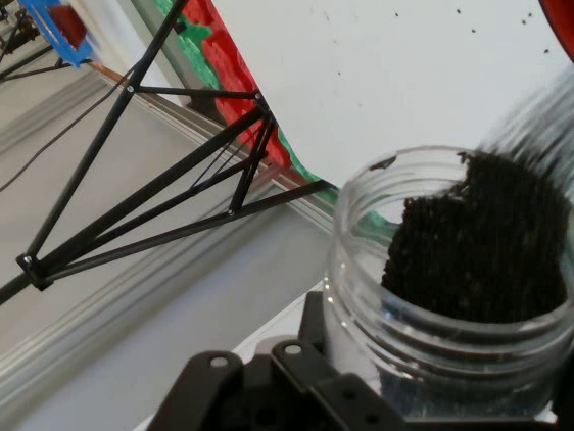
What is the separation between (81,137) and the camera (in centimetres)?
219.1

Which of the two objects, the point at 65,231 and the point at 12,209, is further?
the point at 12,209

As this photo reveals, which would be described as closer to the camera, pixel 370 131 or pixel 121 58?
pixel 370 131

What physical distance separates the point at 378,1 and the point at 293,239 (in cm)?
70.3

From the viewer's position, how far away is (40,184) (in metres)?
2.013

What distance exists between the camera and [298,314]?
37.96 inches

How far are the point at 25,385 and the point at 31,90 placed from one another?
6.862 ft

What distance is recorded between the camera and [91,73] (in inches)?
107.73

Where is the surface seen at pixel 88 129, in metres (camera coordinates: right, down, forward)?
(-0.706, -0.308, 2.225)

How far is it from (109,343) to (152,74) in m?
0.595

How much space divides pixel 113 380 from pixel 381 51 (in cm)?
76.8

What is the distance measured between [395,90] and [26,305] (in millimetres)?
1051

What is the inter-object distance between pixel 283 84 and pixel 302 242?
0.427m

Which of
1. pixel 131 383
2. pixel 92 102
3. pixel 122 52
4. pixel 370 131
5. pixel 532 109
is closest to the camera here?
pixel 532 109

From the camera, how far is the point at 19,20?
3.001 metres

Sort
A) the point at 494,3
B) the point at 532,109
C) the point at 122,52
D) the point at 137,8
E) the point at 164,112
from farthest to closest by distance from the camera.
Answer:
the point at 164,112 → the point at 122,52 → the point at 137,8 → the point at 532,109 → the point at 494,3

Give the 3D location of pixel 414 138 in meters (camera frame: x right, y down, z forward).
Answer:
(0.112, -0.068, 0.540)

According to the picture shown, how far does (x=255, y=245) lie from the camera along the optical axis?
45.85 inches

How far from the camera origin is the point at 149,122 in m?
2.016

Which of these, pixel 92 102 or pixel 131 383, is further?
pixel 92 102

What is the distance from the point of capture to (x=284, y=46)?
656 millimetres

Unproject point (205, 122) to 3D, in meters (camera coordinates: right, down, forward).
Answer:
(-0.213, -0.246, 1.625)

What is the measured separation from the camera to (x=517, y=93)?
1.268 ft
